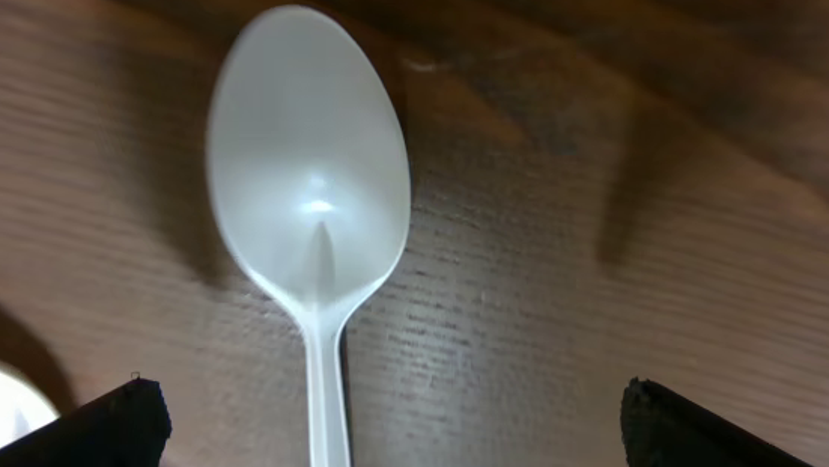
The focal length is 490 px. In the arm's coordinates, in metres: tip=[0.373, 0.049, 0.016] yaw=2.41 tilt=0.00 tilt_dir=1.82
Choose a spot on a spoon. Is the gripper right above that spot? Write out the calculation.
Spoon: at (309, 172)
Going straight down, the gripper lands at: (384, 326)
Offset right in the picture ≈ -0.015 m
Offset up in the picture ≈ 0.042 m
Picture right, in the arm's axes = (cos(yaw), sin(yaw)) = (cos(2.41), sin(2.41)) = (-0.744, 0.668)
Picture up, in the arm's axes = (-sin(yaw), cos(yaw)) = (-0.668, -0.744)
Move = offset right × picture right + offset up × picture up = -0.015 × (-0.744, 0.668) + 0.042 × (-0.668, -0.744) = (-0.017, -0.041) m
New position = tip + move = (0.373, 0.049) + (-0.017, -0.041) = (0.356, 0.008) m
Length of the move = √((-0.017)² + (-0.041)²) = 0.044 m
Lined up (within 0.02 m)? 0.044 ≥ 0.02, so no
